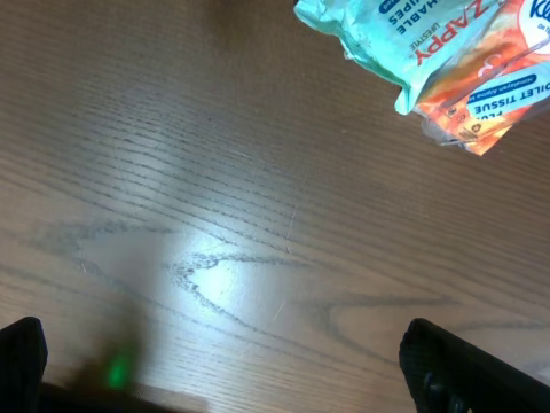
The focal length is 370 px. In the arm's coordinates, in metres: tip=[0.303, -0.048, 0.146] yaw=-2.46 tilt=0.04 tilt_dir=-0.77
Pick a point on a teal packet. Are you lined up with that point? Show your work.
Teal packet: pixel (403, 36)
Going straight down, the gripper lands at: (223, 159)
Offset right in the picture: about 0.084 m
Offset up in the picture: about 0.073 m
Picture right, in the arm's axes = (cos(yaw), sin(yaw)) = (cos(-2.46), sin(-2.46)) = (-0.777, -0.630)
Picture up, in the arm's axes = (-sin(yaw), cos(yaw)) = (0.630, -0.777)
Move = offset right * picture right + offset up * picture up = 0.084 * (-0.777, -0.630) + 0.073 * (0.630, -0.777) = (-0.019, -0.110) m
Target = tip + move = (0.303, -0.048) + (-0.019, -0.110) = (0.284, -0.158) m
Distance to move = sqrt((-0.019)^2 + (-0.110)^2) = 0.112 m
Lined up (within 0.02 m)? 0.112 >= 0.02, so no
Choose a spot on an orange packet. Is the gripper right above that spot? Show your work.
Orange packet: pixel (502, 78)
Going straight down, the gripper lands at: (223, 159)
Offset right in the picture: about 0.140 m
Offset up in the picture: about 0.055 m
Picture right, in the arm's axes = (cos(yaw), sin(yaw)) = (cos(-2.46), sin(-2.46)) = (-0.777, -0.630)
Picture up, in the arm's axes = (-sin(yaw), cos(yaw)) = (0.630, -0.777)
Move = offset right * picture right + offset up * picture up = 0.140 * (-0.777, -0.630) + 0.055 * (0.630, -0.777) = (-0.074, -0.131) m
Target = tip + move = (0.303, -0.048) + (-0.074, -0.131) = (0.229, -0.179) m
Distance to move = sqrt((-0.074)^2 + (-0.131)^2) = 0.150 m
Lined up (within 0.02 m)? 0.150 >= 0.02, so no
